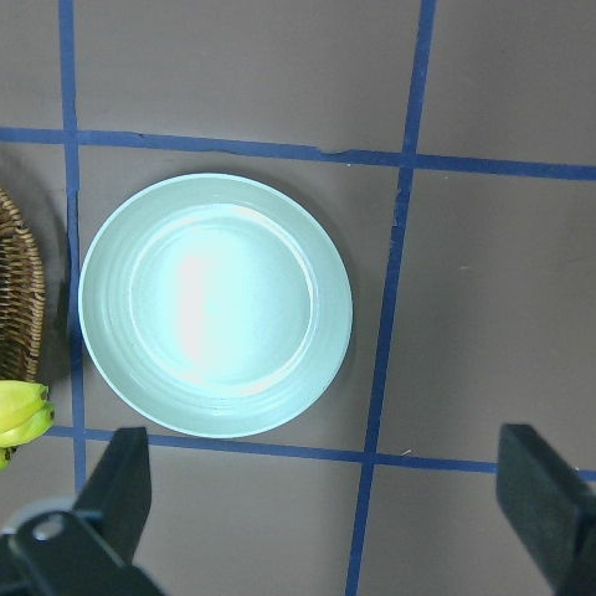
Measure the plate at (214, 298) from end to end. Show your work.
True span ≈ 19.8 cm
Edge pixels: (78, 305), (352, 305)
Apparent span = 352 − 78 = 274 px
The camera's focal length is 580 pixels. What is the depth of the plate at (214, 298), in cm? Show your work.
Distance from the camera = focal length × true span ÷ apparent span = 580 × 19.8 ÷ 274 = 41.9 cm
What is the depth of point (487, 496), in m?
0.479
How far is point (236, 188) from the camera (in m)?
0.399
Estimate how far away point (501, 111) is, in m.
0.396
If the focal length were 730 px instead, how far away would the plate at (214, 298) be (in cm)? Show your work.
Distance from the camera = focal length × true span ÷ apparent span = 730 × 19.8 ÷ 274 = 52.8 cm
